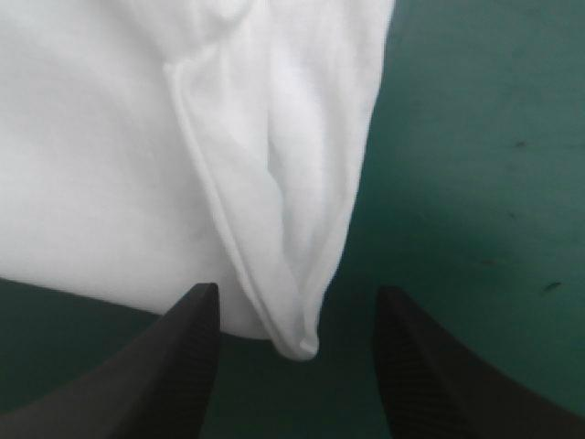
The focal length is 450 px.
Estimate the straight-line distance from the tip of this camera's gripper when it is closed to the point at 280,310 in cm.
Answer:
0.7

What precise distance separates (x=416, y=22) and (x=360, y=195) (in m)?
0.05

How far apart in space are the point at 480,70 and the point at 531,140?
22 mm

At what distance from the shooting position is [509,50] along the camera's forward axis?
0.375ft

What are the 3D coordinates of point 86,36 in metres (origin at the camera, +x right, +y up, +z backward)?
(-0.055, 0.044, -0.123)

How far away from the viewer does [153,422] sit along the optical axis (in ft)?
0.23

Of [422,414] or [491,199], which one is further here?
[491,199]

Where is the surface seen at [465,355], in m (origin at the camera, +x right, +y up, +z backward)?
(0.033, -0.029, -0.085)

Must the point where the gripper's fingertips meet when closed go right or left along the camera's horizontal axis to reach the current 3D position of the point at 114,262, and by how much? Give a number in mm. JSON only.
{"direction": "left", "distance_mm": 54}

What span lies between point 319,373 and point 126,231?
0.07 meters

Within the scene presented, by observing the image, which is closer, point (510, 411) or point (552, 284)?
point (510, 411)

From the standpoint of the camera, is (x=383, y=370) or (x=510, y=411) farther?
(x=383, y=370)

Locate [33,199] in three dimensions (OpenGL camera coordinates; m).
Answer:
(-0.076, 0.000, -0.135)

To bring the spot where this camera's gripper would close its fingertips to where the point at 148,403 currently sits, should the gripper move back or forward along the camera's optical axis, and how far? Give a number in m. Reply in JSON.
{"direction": "back", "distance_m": 0.054}

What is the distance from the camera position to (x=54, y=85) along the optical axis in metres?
0.13

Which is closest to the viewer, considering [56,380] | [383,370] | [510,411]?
[510,411]

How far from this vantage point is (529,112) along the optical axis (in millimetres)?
116

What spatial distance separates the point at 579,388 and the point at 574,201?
55mm

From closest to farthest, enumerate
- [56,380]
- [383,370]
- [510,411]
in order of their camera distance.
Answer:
[510,411] → [383,370] → [56,380]

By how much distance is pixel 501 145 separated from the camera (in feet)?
0.39

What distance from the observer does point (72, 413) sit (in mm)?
64

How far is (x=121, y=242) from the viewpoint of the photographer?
13.5 cm

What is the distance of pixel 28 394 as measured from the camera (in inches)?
6.01

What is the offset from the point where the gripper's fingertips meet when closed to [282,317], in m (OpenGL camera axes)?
(-0.004, -0.002, -0.006)

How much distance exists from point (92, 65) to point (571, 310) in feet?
0.48

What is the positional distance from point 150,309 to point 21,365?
0.05 m

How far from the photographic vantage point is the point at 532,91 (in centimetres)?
11.5
